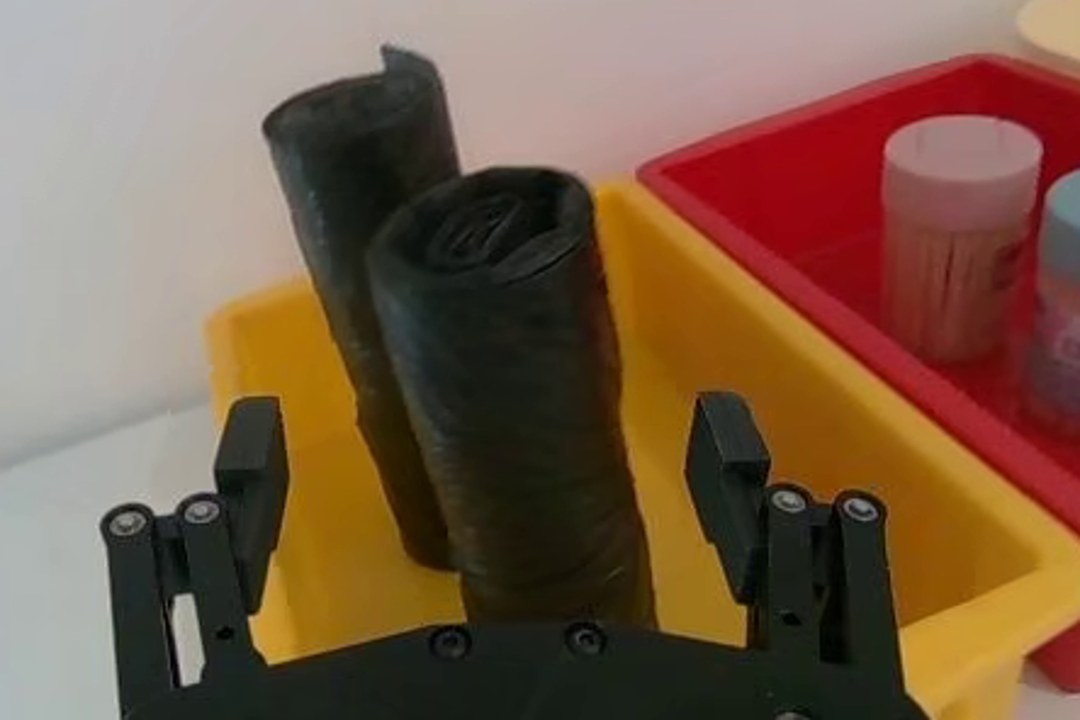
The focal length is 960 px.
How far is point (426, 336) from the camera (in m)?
0.177
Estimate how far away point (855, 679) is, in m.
0.110
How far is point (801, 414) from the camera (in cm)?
29.1
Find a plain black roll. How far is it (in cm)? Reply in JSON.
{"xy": [490, 278], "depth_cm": 16.9}
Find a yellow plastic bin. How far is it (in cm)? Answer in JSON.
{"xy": [825, 405], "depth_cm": 27.6}
